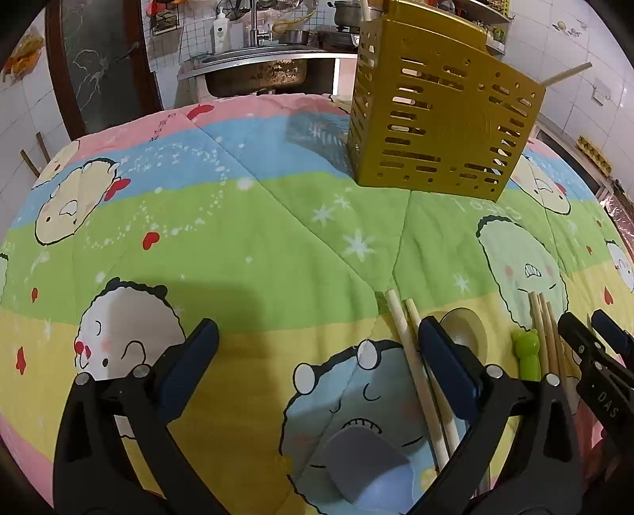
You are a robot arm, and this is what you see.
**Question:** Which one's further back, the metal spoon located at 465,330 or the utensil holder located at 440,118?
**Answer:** utensil holder

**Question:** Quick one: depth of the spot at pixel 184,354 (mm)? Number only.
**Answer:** 77

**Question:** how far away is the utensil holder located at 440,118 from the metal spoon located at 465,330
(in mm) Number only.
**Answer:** 138

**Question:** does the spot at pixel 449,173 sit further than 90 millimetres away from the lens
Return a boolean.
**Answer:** True

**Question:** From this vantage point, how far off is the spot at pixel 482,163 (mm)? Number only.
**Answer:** 163

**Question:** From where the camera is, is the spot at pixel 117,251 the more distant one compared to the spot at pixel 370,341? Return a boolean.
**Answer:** True

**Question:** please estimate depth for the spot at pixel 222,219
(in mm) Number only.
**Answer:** 154

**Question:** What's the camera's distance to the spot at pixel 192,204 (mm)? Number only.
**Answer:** 161

